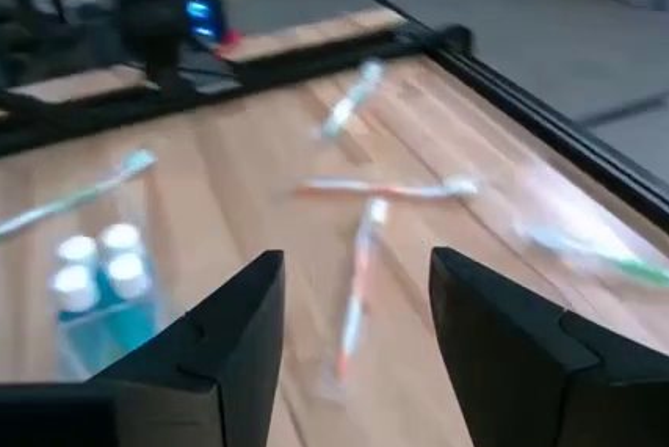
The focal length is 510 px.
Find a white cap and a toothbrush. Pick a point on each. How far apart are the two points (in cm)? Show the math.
White cap: pixel (72, 284), depth ≈ 31.8 cm
Toothbrush: pixel (141, 159), depth ≈ 57.3 cm
Offset across the image ≈ 10.4 cm
Depth offset = 57.3 − 31.8 = 25.5 cm
Total distance = √(offset across the image² + depth offset²) = √(10.4² + 25.5²) = 27.5 cm
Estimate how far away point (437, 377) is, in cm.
35.7
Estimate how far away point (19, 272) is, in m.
0.457
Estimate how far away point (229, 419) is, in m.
0.064
